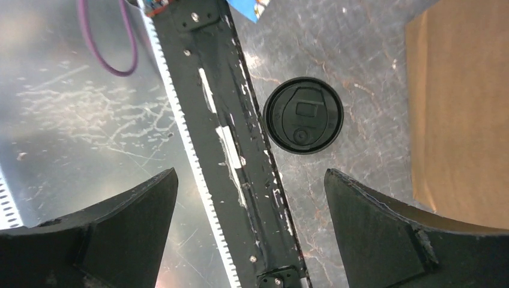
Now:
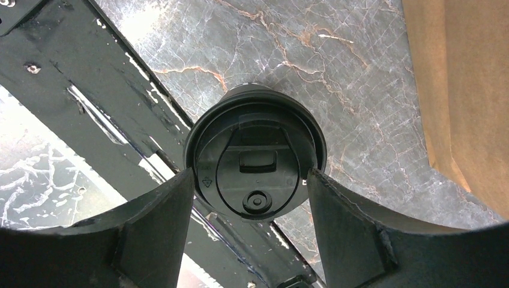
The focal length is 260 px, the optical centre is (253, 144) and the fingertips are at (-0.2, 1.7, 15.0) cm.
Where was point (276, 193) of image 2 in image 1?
[313, 131]
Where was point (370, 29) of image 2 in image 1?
[385, 89]
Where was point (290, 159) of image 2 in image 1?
[324, 113]
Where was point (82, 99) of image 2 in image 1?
[203, 77]
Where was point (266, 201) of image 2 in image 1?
[306, 136]
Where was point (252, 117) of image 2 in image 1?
[309, 85]
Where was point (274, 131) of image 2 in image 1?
[318, 94]
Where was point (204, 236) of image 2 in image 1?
[235, 199]
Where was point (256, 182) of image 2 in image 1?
[303, 121]
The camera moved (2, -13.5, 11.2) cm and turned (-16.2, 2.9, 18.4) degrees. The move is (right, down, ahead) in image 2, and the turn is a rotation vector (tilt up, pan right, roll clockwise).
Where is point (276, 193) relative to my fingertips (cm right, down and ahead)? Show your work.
Same point in image 1: (313, 131)
Lens distortion: small
Without the rotation = (313, 131) rotated by (16.2, -2.9, -18.4) degrees = (283, 38)
Shift in y = 38 - 193 = -155 px
Pixels from centre = 38 - 144 = -106 px
Depth = (focal length * move down - pixels from centre * move ahead) / shift = (260 * (-13.5) - (-106) * 11.2) / (-155) = (-3510 - (-1187.2)) / (-155) = -2322.8 / (-155) = 15.0 cm
Right of the camera = (x - centre x) * depth / focal length = (276 - 253) * 15.0 / 260 = 1.3 cm
Down from the camera = (y - centre y) * depth / focal length = (193 - 144) * 15.0 / 260 = 2.8 cm
From the fingertips = (right, down, depth) - fingertips = (1.3, 2.8, 15.0) - (-0.2, 1.7, 15.0) = (1.5, 1.1, 0.0) cm
If I closed now, would that point be between the fingertips? yes
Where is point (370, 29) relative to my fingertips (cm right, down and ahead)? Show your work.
Same point in image 1: (385, 89)
Lens distortion: small
Without the rotation = (385, 89) rotated by (16.2, -2.9, -18.4) degrees = (346, -35)
Shift in y = -35 - 29 = -64 px
Pixels from centre = -35 - 144 = -179 px
Depth = (focal length * move down - pixels from centre * move ahead) / shift = (260 * (-13.5) - (-179) * 11.2) / (-64) = (-3510 - (-2004.8)) / (-64) = -1505.2 / (-64) = 23.5 cm
Right of the camera ~ 10.7 cm
Down from the camera ~ -10.6 cm
From the fingertips = (right, down, depth) - fingertips = (10.7, -10.6, 23.5) - (-0.2, 1.7, 15.0) = (10.9, -12.3, 8.5) cm
If I closed now, would that point be between the fingertips? no
